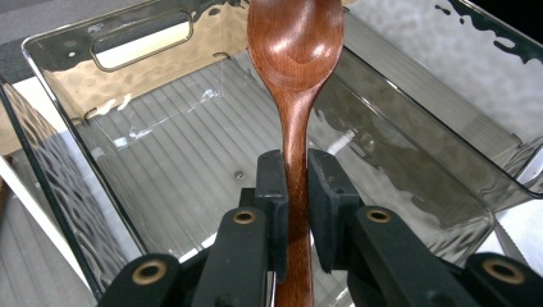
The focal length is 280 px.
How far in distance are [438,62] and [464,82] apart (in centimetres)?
3.4

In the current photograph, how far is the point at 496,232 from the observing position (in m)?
0.23

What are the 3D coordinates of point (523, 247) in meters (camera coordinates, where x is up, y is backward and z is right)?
(-0.076, -0.222, 0.202)

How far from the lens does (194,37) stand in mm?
260

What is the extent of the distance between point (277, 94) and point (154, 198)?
0.16 m

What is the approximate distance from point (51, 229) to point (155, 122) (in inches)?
4.25

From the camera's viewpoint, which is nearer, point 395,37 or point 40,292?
point 40,292

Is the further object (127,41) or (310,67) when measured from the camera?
(127,41)

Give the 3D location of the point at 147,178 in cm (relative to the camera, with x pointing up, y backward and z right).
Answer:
(-1.9, -21.6, -9.6)

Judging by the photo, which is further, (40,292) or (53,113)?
(53,113)

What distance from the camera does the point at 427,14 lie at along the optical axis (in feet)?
0.94

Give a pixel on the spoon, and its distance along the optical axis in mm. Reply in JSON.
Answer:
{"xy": [295, 58], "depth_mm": 92}

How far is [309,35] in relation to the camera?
92mm

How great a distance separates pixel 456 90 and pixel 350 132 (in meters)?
0.15

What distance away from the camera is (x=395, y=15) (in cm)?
31.2

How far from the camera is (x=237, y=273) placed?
0.05 m

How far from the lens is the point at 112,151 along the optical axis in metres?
0.22

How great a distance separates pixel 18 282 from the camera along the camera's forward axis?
0.17 metres
